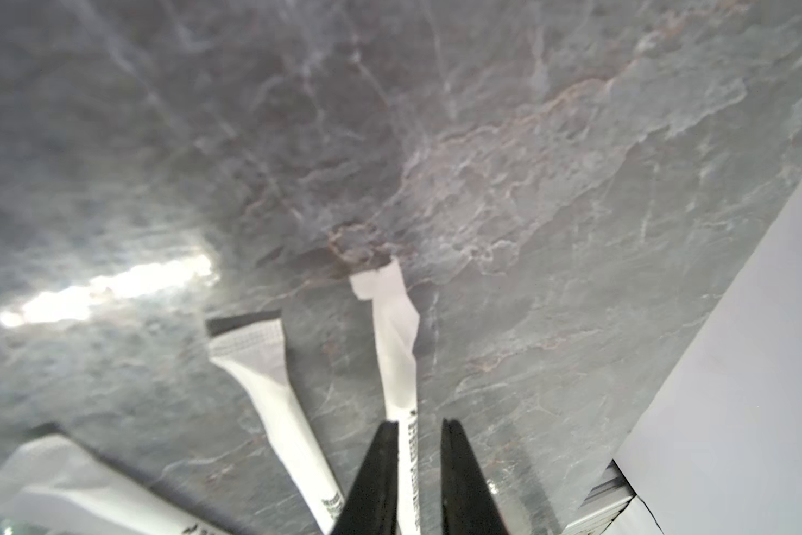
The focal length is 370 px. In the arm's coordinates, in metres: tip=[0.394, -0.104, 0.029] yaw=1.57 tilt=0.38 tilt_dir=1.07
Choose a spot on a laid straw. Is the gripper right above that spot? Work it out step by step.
Laid straw: pixel (395, 349)
Spot straight below the gripper: (404, 401)
Error right in the image ≈ -0.002 m
Error up in the image ≈ 0.022 m
Image right, in the arm's axes = (cos(yaw), sin(yaw)) = (cos(1.57), sin(1.57)) = (0.001, 1.000)
Image up, in the arm's axes = (-sin(yaw), cos(yaw)) = (-1.000, 0.001)
Move = error right * image right + error up * image up = -0.002 * (0.001, 1.000) + 0.022 * (-1.000, 0.001) = (-0.022, -0.002) m
Goal = tip + move = (0.394, -0.104) + (-0.022, -0.002) = (0.372, -0.106) m
Length of the move = sqrt((-0.022)^2 + (-0.002)^2) = 0.022 m
Lined up (within 0.02 m)? 0.022 >= 0.02, so no
